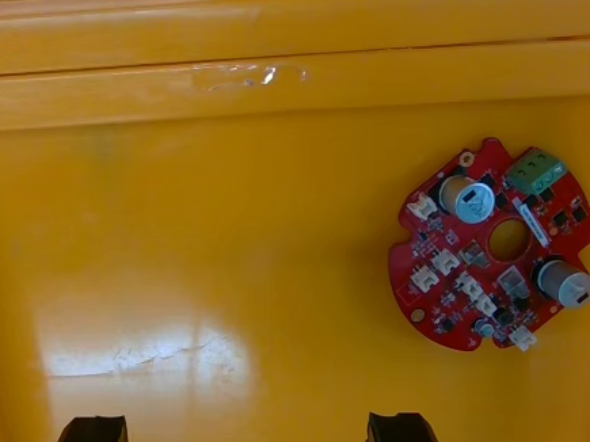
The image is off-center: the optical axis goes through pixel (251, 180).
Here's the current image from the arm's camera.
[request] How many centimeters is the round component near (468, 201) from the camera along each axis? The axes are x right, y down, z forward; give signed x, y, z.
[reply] 8.2, 0.8, 20.2
